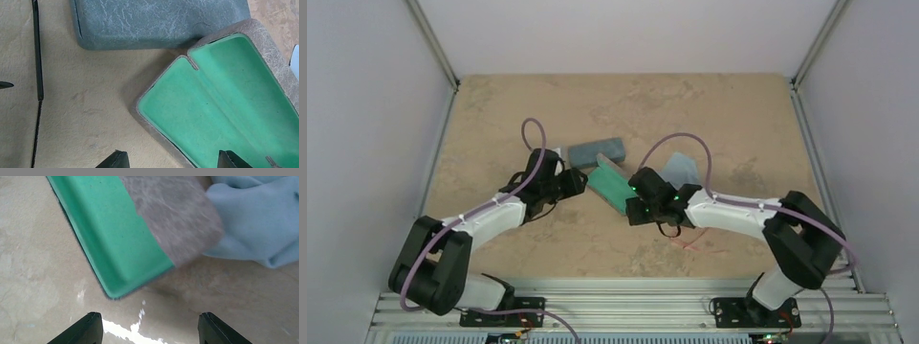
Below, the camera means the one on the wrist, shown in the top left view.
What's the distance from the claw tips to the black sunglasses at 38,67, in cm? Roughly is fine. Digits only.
10
